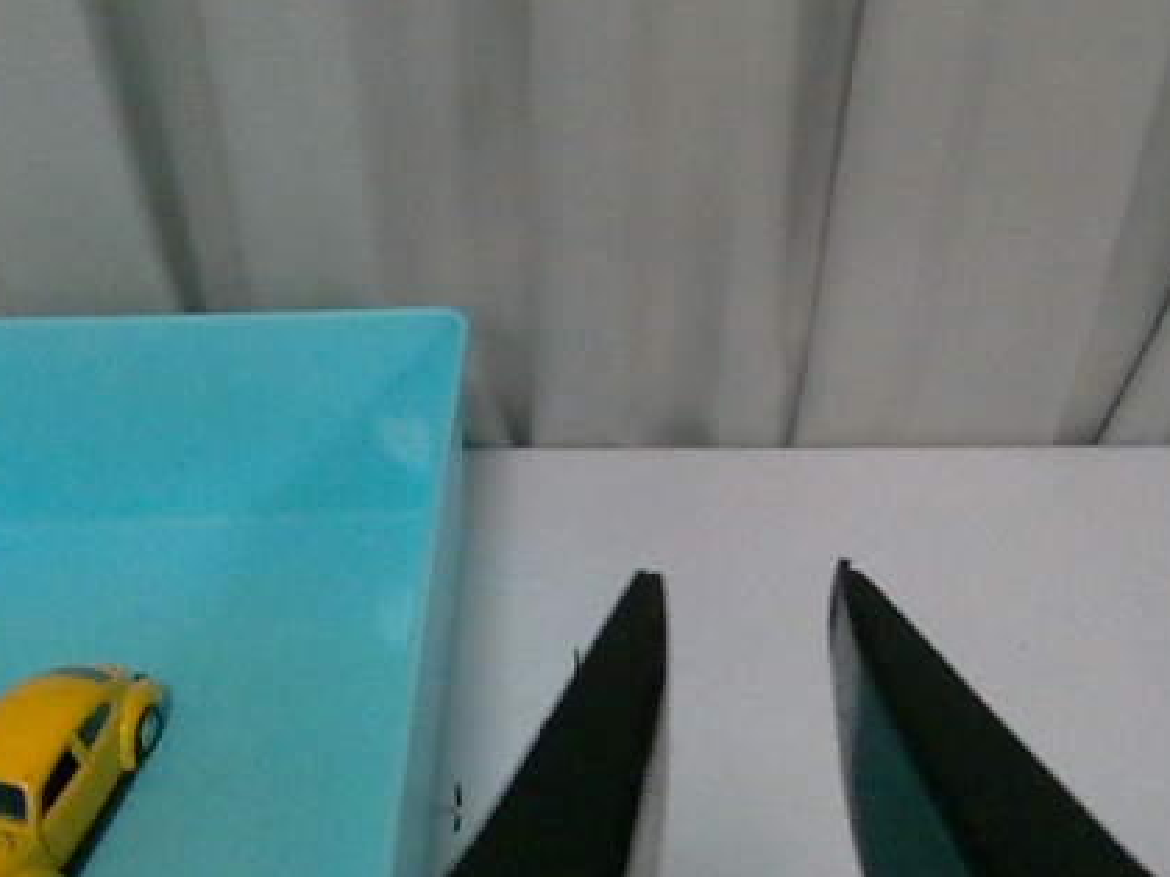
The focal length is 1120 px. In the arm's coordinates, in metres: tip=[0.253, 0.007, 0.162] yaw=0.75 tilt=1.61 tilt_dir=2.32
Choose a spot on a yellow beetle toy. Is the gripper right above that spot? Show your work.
Yellow beetle toy: pixel (12, 819)
Spot straight below the gripper: below the picture
Gap right in the picture ≈ -0.186 m
Gap up in the picture ≈ 0.146 m
Picture right, in the arm's axes = (cos(yaw), sin(yaw)) = (cos(0.75), sin(0.75)) = (0.732, 0.682)
Picture up, in the arm's axes = (-sin(yaw), cos(yaw)) = (-0.682, 0.732)
Move = gap right · picture right + gap up · picture up = -0.186 · (0.732, 0.682) + 0.146 · (-0.682, 0.732) = (-0.236, -0.020) m
Goal = tip + move = (0.253, 0.007) + (-0.236, -0.020) = (0.017, -0.013) m
Length of the move = √((-0.236)² + (-0.020)²) = 0.237 m
Lined up (within 0.02 m)? 0.237 ≥ 0.02, so no
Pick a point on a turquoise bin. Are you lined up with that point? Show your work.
Turquoise bin: pixel (160, 494)
Spot straight below the gripper: below the picture
Gap right in the picture ≈ -0.207 m
Gap up in the picture ≈ 0.322 m
Picture right, in the arm's axes = (cos(yaw), sin(yaw)) = (cos(0.75), sin(0.75)) = (0.732, 0.682)
Picture up, in the arm's axes = (-sin(yaw), cos(yaw)) = (-0.682, 0.732)
Move = gap right · picture right + gap up · picture up = -0.207 · (0.732, 0.682) + 0.322 · (-0.682, 0.732) = (-0.371, 0.095) m
Goal = tip + move = (0.253, 0.007) + (-0.371, 0.095) = (-0.118, 0.102) m
Length of the move = √((-0.371)² + 0.095²) = 0.383 m
Lined up (within 0.02 m)? 0.383 ≥ 0.02, so no
